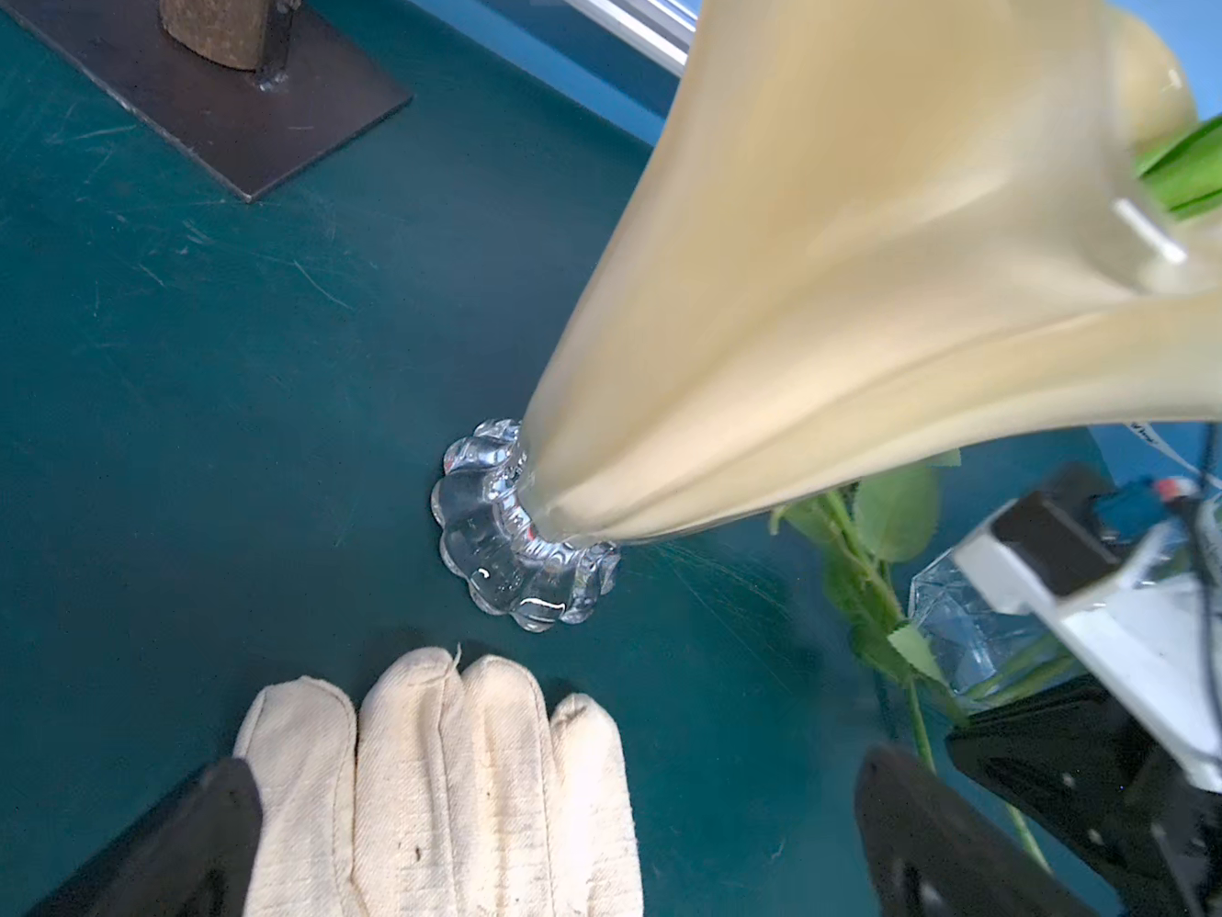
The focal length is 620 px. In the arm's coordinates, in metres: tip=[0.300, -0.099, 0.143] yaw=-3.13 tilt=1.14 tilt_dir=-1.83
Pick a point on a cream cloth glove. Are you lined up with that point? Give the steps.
Cream cloth glove: pixel (453, 787)
Spot straight below the gripper: (359, 800)
Error right in the image ≈ 0.028 m
Error up in the image ≈ 0.004 m
Image right, in the arm's axes = (cos(yaw), sin(yaw)) = (cos(-3.13), sin(-3.13)) = (-1.000, -0.012)
Image up, in the arm's axes = (-sin(yaw), cos(yaw)) = (0.012, -1.000)
Move = error right × image right + error up × image up = 0.028 × (-1.000, -0.012) + 0.004 × (0.012, -1.000) = (-0.028, -0.004) m
New position = tip + move = (0.300, -0.099) + (-0.028, -0.004) = (0.272, -0.103) m
Length of the move = √((-0.028)² + (-0.004)²) = 0.028 m
Lined up (within 0.02 m)? 0.028 ≥ 0.02, so no
